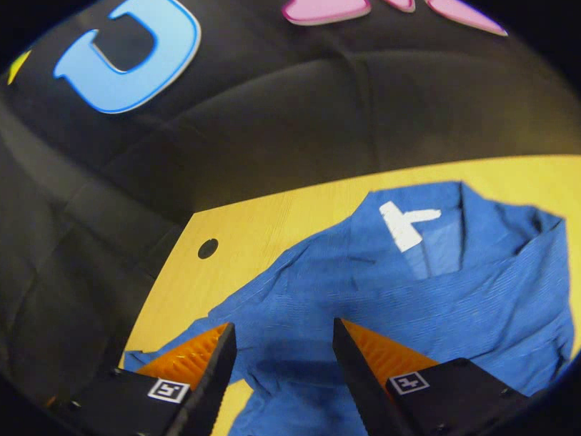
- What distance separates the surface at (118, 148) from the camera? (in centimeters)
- Maybe 39.8 cm.
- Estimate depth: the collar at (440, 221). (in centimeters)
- Looks like 26.5 cm.
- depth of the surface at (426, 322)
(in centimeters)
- 17.1 cm, roughly.
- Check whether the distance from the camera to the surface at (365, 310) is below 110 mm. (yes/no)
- No
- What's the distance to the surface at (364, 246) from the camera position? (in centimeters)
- Somewhere near 29.0 cm.
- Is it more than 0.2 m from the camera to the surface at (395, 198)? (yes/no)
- Yes
